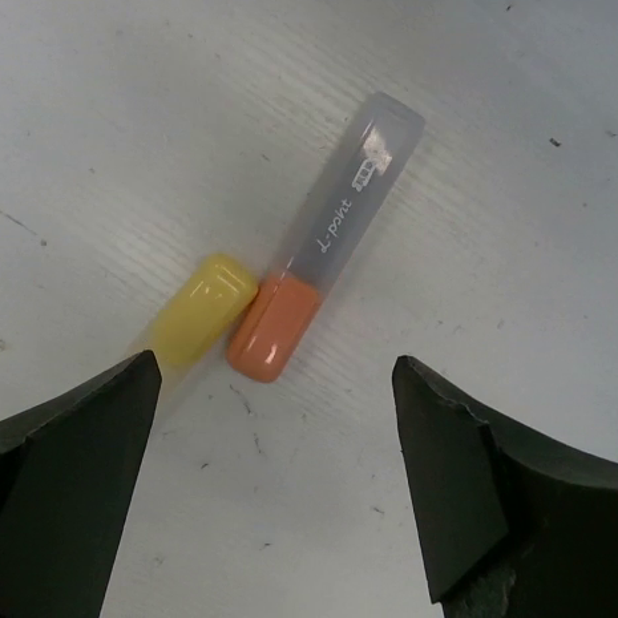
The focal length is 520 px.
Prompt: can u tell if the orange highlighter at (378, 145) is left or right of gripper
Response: Right, I think.

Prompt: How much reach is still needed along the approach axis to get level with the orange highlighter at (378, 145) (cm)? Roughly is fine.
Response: Roughly 9 centimeters ahead of the tips.

